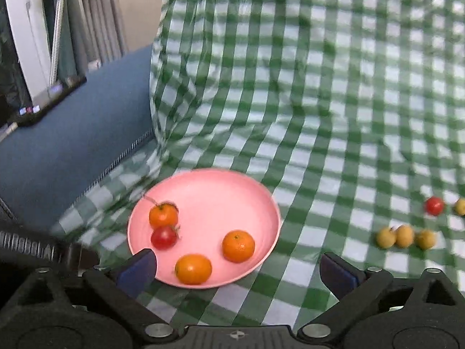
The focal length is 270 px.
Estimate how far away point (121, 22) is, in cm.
86.5
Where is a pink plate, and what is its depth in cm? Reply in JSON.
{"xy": [220, 190], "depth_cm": 39.6}
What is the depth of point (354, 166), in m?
0.435
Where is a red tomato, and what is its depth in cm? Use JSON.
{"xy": [163, 237], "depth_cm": 31.8}
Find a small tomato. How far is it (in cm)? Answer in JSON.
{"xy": [434, 205], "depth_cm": 33.5}
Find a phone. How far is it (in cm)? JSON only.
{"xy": [50, 101], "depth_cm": 32.6}
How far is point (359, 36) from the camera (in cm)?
49.4
